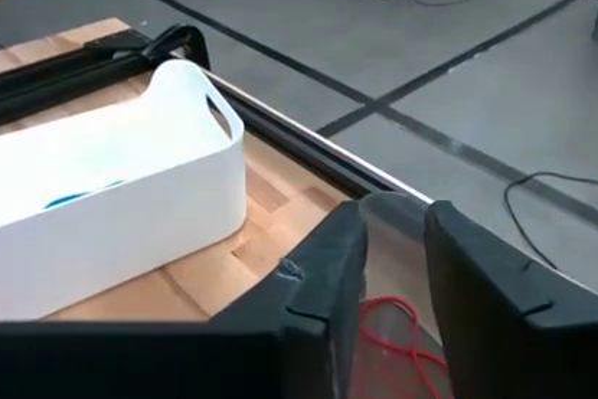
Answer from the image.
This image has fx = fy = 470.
Query: In this picture, the white basket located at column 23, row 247 is left of the gripper or right? Tell me briefly.
Result: Left, judging by the image.
Query: wrist view, how much up or down to line the jaws with the white basket in cm? Tell me briefly.
Result: Around 8.3 centimetres down, I think.
Query: Moving forward 7 centimetres along where it's aimed, does the hand stay short of the white basket?
Result: yes
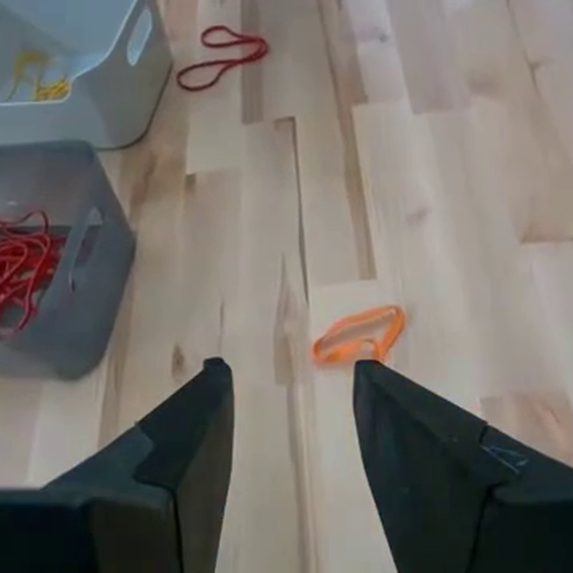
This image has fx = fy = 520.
Query: In this picture, the white basket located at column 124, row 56 is left of the gripper or right? Tell me briefly.
Result: Left, judging by the image.
Query: wrist view, how much up or down to line the jaws with the white basket in cm? Tell me briefly.
Result: Around 8.9 centimetres up, I think.
Query: Moving forward 60 centimetres along where it's aimed, does the hand stay short of the white basket?
Result: no
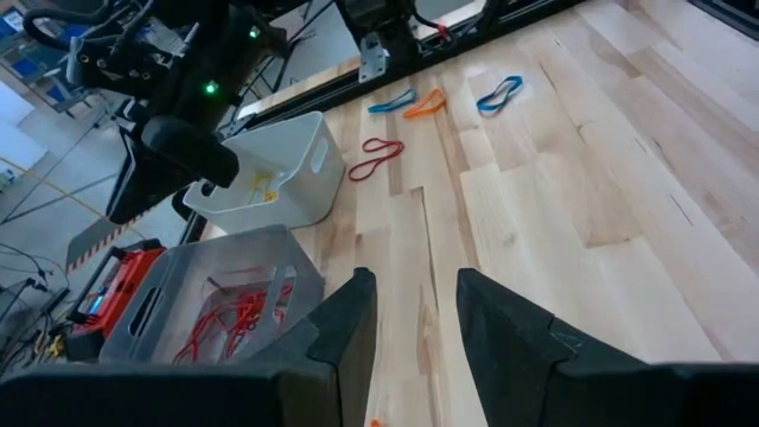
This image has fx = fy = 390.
Query: In this picture, the white basket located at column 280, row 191 is left of the gripper or right? Tell me briefly.
Result: Left, judging by the image.
Query: Moving forward 10 centimetres along where it's aimed, does the hand stay short of the white basket?
Result: yes
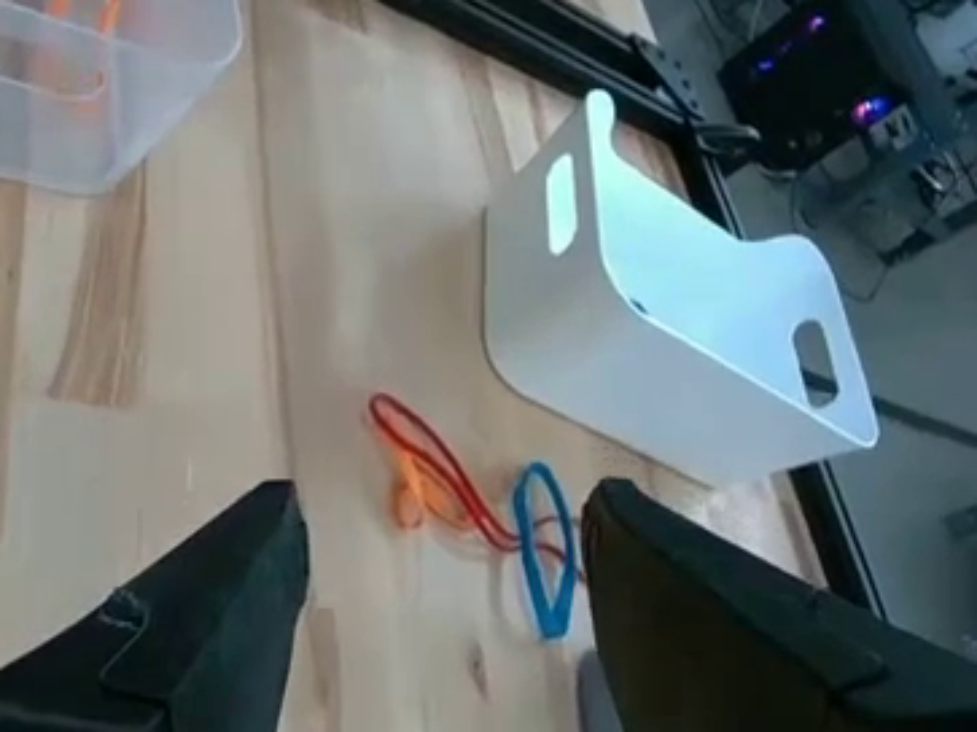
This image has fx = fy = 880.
Query: In this picture, the white basket located at column 644, row 316 is left of the gripper or right? Tell me briefly.
Result: Right, judging by the image.
Query: Moving forward 20 centimetres along where it's aimed, does the hand stay short of the white basket located at column 644, row 316?
Result: yes
